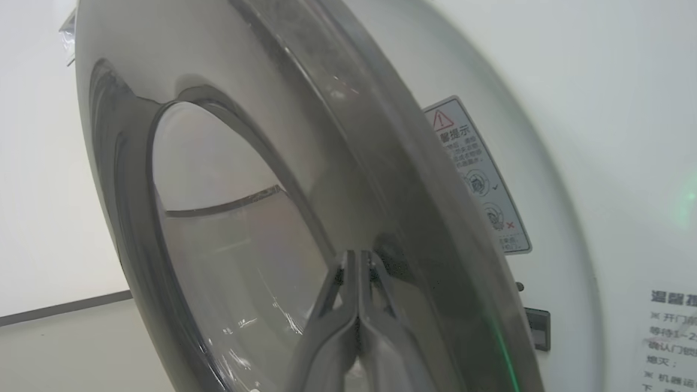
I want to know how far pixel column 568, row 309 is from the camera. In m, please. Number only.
0.175
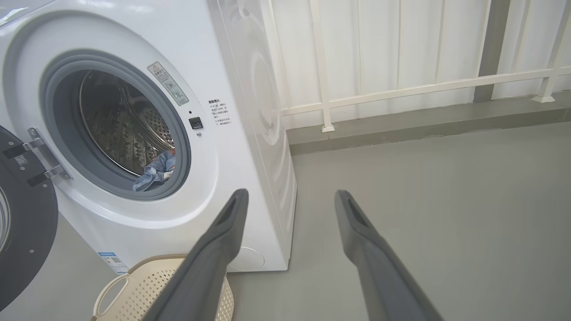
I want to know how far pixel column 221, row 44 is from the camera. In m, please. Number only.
0.353
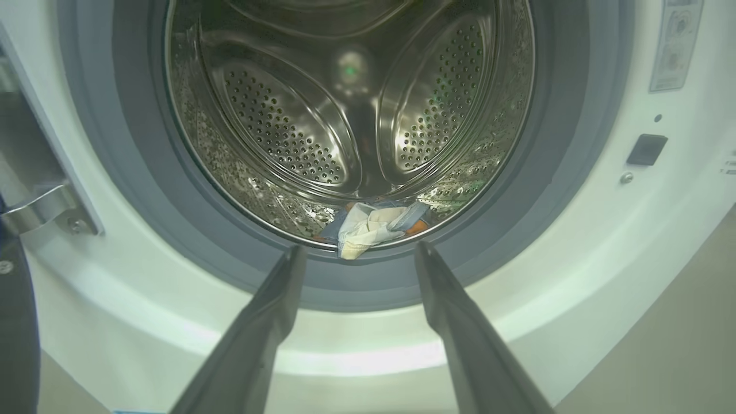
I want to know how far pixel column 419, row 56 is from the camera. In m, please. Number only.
0.468
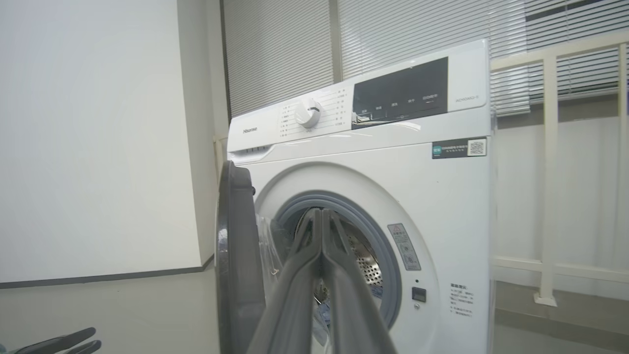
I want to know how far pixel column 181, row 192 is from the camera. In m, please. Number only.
1.393
